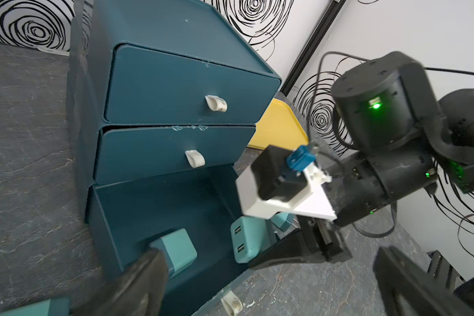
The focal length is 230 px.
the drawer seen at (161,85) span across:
7 centimetres.
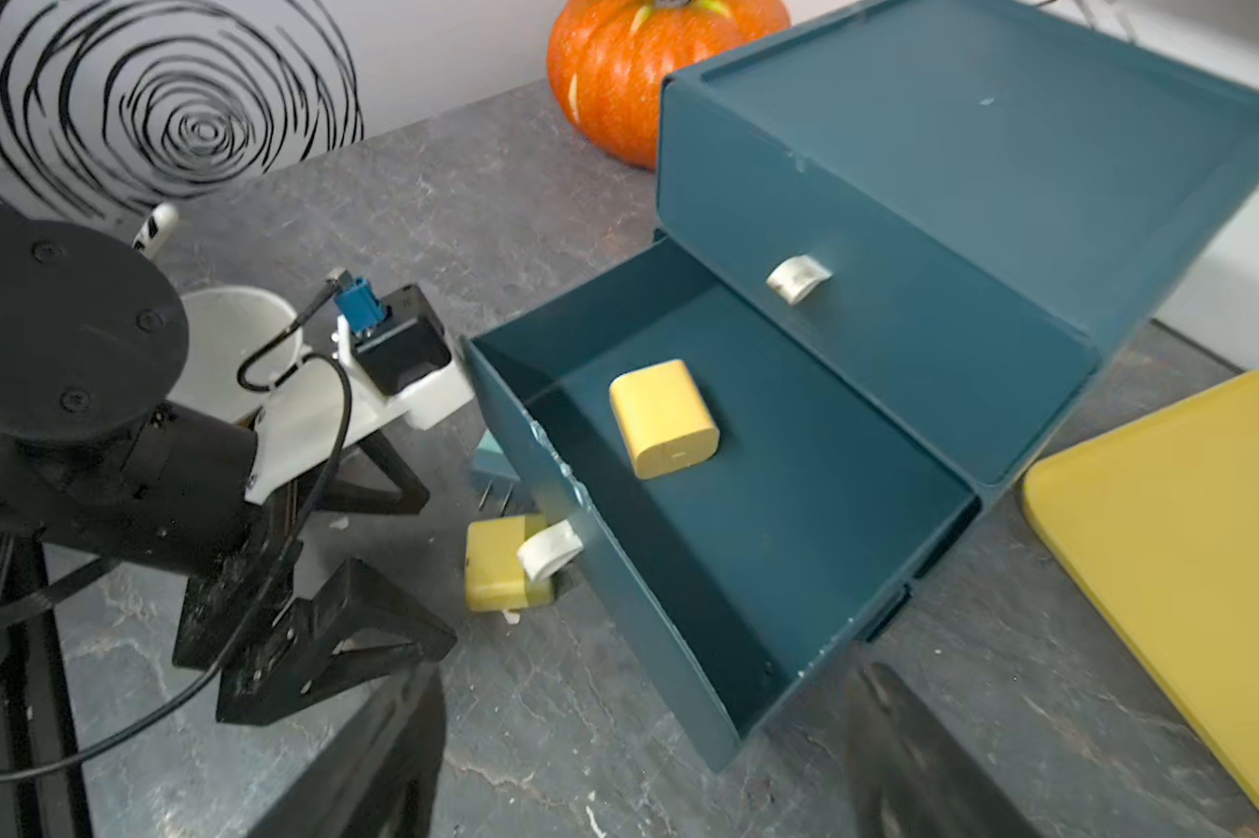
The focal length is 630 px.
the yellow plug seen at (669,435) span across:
4 centimetres.
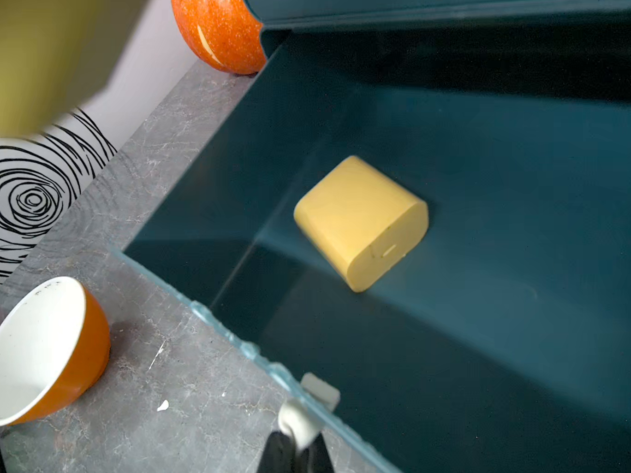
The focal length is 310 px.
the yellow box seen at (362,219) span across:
4 centimetres.
